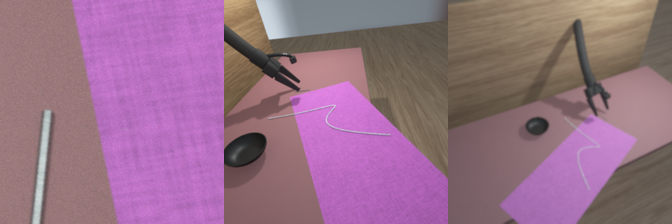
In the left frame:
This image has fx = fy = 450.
- the depth at pixel column 123, row 38 in mm? Number only.
= 150
- Judging from the image, how far is pixel column 122, row 26 from pixel column 47, row 91 in mm? Number only.
= 33
- what is distance of pixel column 67, row 117 to the camera
I need it in mm. Number only.
= 139
- Are the camera and pixel column 60, row 26 separated by more than 100 mm?
= yes
- Tell me how far into the scene pixel column 122, row 26 sits, measured from the camera. I need it in mm. Number only.
= 151
- how far away is pixel column 47, row 91 from the camera in this shot
I need it in mm. Number only.
= 140
